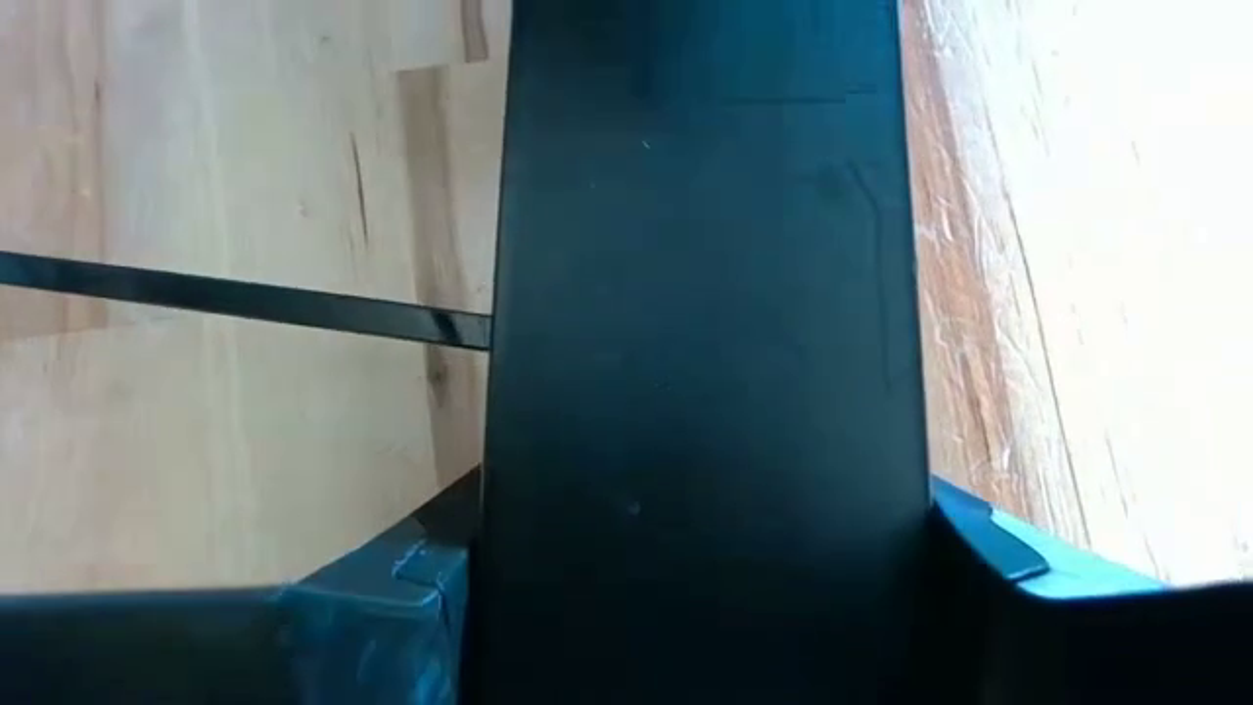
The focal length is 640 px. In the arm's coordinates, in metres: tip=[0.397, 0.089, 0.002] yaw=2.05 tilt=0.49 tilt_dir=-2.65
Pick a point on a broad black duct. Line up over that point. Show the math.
Broad black duct: pixel (705, 333)
Spot straight below the gripper: (684, 461)
Offset right in the image ≈ -0.001 m
Offset up in the image ≈ 0.016 m
Image right, in the arm's axes = (cos(yaw), sin(yaw)) = (cos(2.05), sin(2.05)) = (-0.461, 0.887)
Image up, in the arm's axes = (-sin(yaw), cos(yaw)) = (-0.887, -0.461)
Move = offset right × image right + offset up × image up = -0.001 × (-0.461, 0.887) + 0.016 × (-0.887, -0.461) = (-0.014, -0.008) m
Target = tip + move = (0.397, 0.089) + (-0.014, -0.008) = (0.383, 0.081) m
Distance to move = √((-0.014)² + (-0.008)²) = 0.016 m
Lined up before moving (within 0.02 m)? 0.016 < 0.02, so yes
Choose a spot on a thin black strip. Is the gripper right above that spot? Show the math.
Thin black strip: pixel (237, 300)
Spot straight below the gripper: (684, 461)
Offset right in the image ≈ -0.089 m
Offset up in the image ≈ 0.031 m
Image right, in the arm's axes = (cos(yaw), sin(yaw)) = (cos(2.05), sin(2.05)) = (-0.461, 0.887)
Image up, in the arm's axes = (-sin(yaw), cos(yaw)) = (-0.887, -0.461)
Move = offset right × image right + offset up × image up = -0.089 × (-0.461, 0.887) + 0.031 × (-0.887, -0.461) = (0.014, -0.093) m
Target = tip + move = (0.397, 0.089) + (0.014, -0.093) = (0.411, -0.004) m
Distance to move = √(0.014² + (-0.093)²) = 0.094 m
Lined up (within 0.02 m)? 0.094 ≥ 0.02, so no
